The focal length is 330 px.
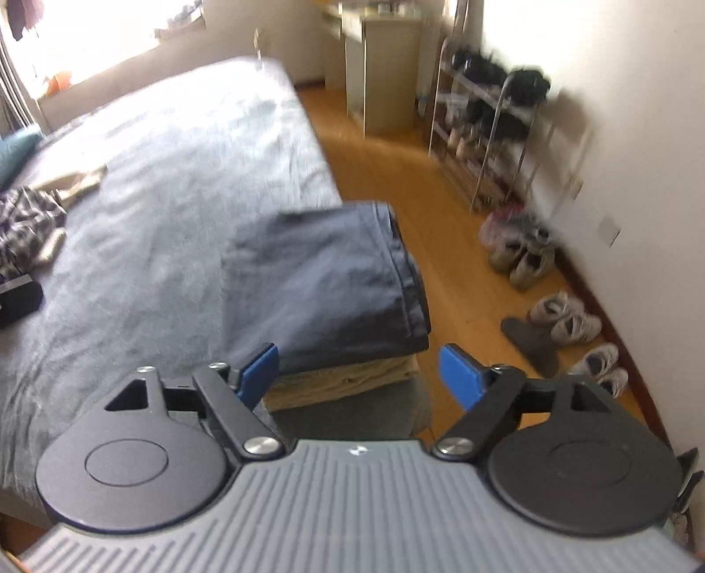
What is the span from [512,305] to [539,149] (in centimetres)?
64.0

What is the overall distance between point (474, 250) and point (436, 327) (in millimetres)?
380

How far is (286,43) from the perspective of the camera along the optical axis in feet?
5.82

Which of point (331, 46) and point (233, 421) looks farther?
point (331, 46)

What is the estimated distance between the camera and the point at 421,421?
1.554 ft

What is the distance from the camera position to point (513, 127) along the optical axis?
1052 mm

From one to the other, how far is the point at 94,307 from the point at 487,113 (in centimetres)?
131.4

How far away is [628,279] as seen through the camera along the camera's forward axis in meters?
0.86

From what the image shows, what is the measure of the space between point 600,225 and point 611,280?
20.8 centimetres

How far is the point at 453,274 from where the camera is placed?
115.8 centimetres

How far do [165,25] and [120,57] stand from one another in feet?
1.25

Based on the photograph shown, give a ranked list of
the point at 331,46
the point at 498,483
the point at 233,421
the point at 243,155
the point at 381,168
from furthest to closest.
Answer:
the point at 331,46 > the point at 381,168 > the point at 243,155 > the point at 233,421 > the point at 498,483

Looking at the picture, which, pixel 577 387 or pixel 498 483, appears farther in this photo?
pixel 577 387

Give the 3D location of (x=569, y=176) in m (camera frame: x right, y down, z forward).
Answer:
(0.791, -0.374, 1.005)

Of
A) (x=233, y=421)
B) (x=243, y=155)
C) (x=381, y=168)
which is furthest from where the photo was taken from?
(x=381, y=168)

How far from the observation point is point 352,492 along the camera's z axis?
0.150 feet

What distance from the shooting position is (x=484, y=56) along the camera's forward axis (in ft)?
3.32

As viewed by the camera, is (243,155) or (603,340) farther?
(603,340)

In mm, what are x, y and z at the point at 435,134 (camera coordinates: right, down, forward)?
(383, -702, 1489)

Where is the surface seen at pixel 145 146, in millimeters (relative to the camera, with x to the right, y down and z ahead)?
(-647, -395, 796)

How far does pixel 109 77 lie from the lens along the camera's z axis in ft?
4.72

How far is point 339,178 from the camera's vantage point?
4.805 feet

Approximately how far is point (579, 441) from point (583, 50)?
123.5 cm
